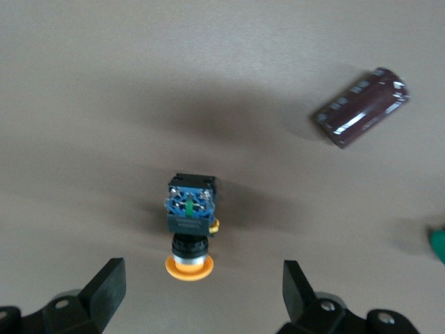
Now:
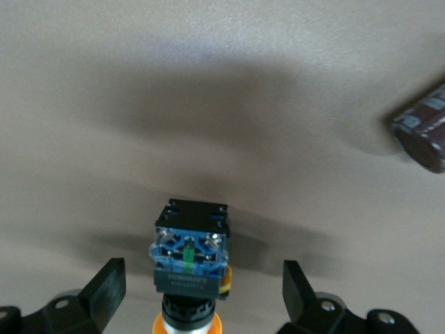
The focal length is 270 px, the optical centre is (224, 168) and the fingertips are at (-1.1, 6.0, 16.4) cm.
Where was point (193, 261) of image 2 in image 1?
[192, 209]
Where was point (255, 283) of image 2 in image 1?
[237, 236]
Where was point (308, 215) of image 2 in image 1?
[269, 183]
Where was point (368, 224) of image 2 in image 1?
[311, 189]
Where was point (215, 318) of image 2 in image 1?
[208, 256]
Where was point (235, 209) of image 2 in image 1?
[220, 179]
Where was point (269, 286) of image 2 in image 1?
[246, 238]
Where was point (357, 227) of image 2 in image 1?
[303, 192]
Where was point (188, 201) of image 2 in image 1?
[189, 173]
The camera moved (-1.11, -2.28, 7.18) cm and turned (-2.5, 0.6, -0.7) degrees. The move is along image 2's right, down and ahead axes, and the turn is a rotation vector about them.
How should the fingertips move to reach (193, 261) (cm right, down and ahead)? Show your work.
Same point in image 1: (192, 209)
Lens distortion: small
Corrected for the turn = (192, 209) rotated by (2.5, -0.6, 0.7) degrees = (189, 197)
Parallax in y = 197 - 261 = -64 px
Pixels from centre = 197 - 168 = 29 px
Depth = (focal length * move down - pixels from centre * move ahead) / parallax = (270 * (-2.28) - 29 * 7.18) / (-64) = (-615.6 - 208.22) / (-64) = -823.82 / (-64) = 12.9 cm
Right of the camera = (x - centre x) * depth / focal length = (193 - 224) * 12.9 / 270 = -1.5 cm
Down from the camera = (y - centre y) * depth / focal length = (261 - 168) * 12.9 / 270 = 4.4 cm
Offset = (right, down, depth) - fingertips = (-1.5, 4.4, 12.9) - (-1.1, 6.0, 16.4) = (-0.4, -1.6, -3.5) cm
Between the fingers? no
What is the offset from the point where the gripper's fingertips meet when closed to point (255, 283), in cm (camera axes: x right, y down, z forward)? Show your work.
Same point in image 1: (237, 236)
Lens distortion: small
Corrected for the turn = (237, 236) rotated by (2.5, -0.6, 0.7) degrees = (233, 224)
Parallax in y = 224 - 283 = -59 px
Pixels from centre = 224 - 168 = 56 px
Depth = (focal length * move down - pixels from centre * move ahead) / parallax = (270 * (-2.28) - 56 * 7.18) / (-59) = (-615.6 - 402.08) / (-59) = -1017.68 / (-59) = 17.2 cm
Right of the camera = (x - centre x) * depth / focal length = (255 - 224) * 17.2 / 270 = 2.0 cm
Down from the camera = (y - centre y) * depth / focal length = (283 - 168) * 17.2 / 270 = 7.3 cm
Offset = (right, down, depth) - fingertips = (2.0, 7.3, 17.2) - (-1.1, 6.0, 16.4) = (3.1, 1.3, 0.8) cm
Between the fingers? maybe
